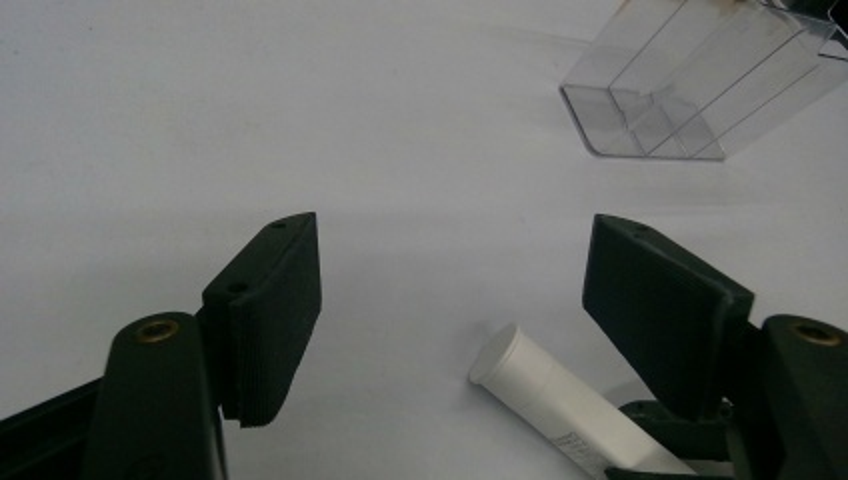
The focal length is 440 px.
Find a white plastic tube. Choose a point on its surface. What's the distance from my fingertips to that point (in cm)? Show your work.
Where the fingertips would meet: at (462, 247), depth ~ 11.2 cm
White plastic tube: at (585, 425), depth ~ 15.0 cm
Forward = object depth - fingertip depth = 15.0 - 11.2 = 3.8 cm
Right of the fingertips ~ 4.6 cm
Down from the fingertips ~ 6.2 cm
Distance = sqrt(forward**2 + right**2 + down**2) = sqrt(3.8**2 + 4.6**2 + 6.2**2) = 8.6 cm
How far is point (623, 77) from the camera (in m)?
0.249
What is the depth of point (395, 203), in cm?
19.5
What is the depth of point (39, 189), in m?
0.148
